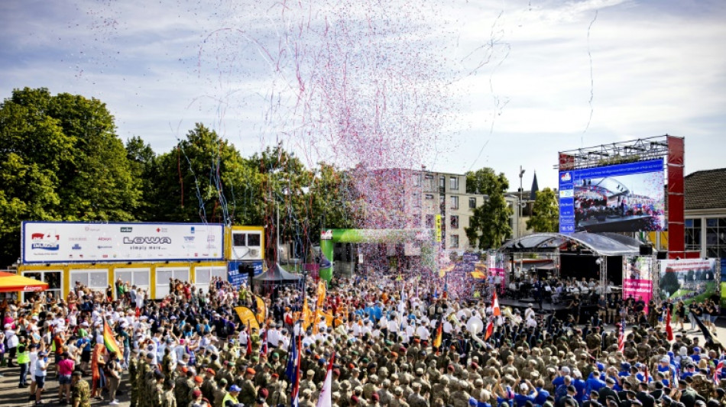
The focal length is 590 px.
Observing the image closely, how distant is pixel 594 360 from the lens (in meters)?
14.7

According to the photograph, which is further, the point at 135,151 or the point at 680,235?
the point at 135,151

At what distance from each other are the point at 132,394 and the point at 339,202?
34.3 meters

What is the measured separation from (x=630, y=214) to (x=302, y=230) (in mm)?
26970

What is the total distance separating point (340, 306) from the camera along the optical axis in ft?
71.9

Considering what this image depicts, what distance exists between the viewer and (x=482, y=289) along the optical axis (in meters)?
33.9

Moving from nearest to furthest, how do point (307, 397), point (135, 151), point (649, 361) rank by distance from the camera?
1. point (307, 397)
2. point (649, 361)
3. point (135, 151)

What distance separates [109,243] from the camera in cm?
2839

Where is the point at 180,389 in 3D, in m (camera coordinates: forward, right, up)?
(11.76, -3.66, -3.73)

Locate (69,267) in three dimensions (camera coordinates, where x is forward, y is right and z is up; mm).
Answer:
(27359, -13742, -3002)

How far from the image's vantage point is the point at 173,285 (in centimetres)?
2842

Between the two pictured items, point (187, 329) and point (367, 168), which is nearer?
point (187, 329)

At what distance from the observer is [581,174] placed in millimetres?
33281

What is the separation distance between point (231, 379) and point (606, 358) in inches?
334

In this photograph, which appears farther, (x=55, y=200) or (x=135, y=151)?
(x=135, y=151)

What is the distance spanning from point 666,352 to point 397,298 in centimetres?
1194

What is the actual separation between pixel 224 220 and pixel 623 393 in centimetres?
3569

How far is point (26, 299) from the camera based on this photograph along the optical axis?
2630 centimetres

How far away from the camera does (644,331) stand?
57.6ft

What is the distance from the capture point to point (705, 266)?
29.1m

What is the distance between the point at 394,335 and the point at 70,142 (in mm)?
25994

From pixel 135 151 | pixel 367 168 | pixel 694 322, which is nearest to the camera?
pixel 694 322

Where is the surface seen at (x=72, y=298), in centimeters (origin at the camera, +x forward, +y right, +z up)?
(2262, -1122, -369)
